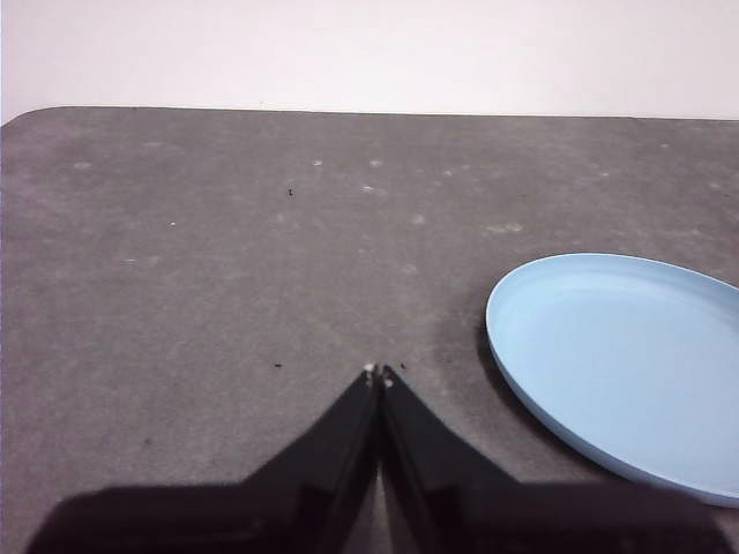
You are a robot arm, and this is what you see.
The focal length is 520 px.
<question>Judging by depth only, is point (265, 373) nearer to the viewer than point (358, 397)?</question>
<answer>No.</answer>
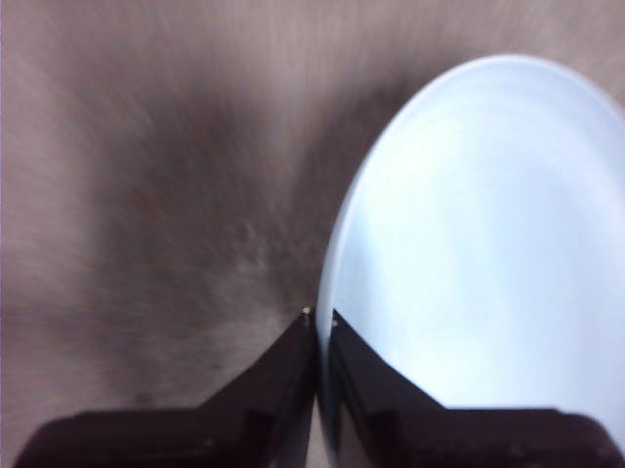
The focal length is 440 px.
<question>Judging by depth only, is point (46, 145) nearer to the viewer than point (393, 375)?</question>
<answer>No.</answer>
